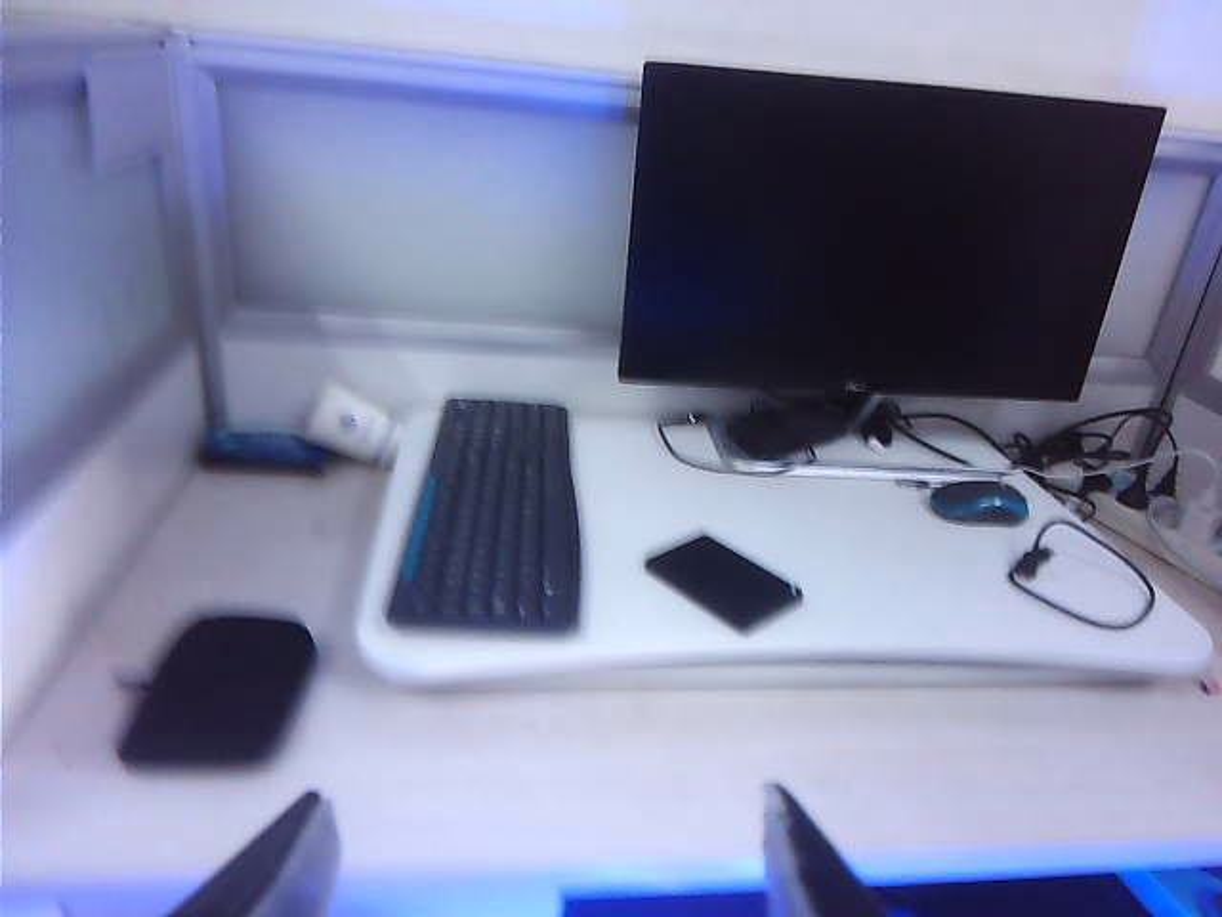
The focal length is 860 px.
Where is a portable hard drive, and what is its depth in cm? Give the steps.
Position in the image: (722, 583)
Edge pixels: (667, 550), (778, 615)
Span in pixels = √((778 - 667)² + (615 - 550)²) = 129 px
Real span ≈ 11.6 cm
Distance from the camera = focal length · real span / span in pixels = 860 · 11.6 / 129 = 77.3 cm
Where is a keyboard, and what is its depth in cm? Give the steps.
Position in the image: (489, 512)
Edge pixels: (414, 513), (578, 521)
Span in pixels = √((578 - 414)² + (521 - 513)²) = 164 px
Real span ≈ 14.5 cm
Distance from the camera = focal length · real span / span in pixels = 860 · 14.5 / 164 = 76.0 cm
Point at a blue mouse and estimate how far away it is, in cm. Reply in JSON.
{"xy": [980, 501], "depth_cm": 89.3}
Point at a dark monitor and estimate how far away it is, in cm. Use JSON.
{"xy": [886, 232], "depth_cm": 90.3}
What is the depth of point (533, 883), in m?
0.545
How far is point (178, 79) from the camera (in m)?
0.833
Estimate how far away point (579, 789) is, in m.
0.605
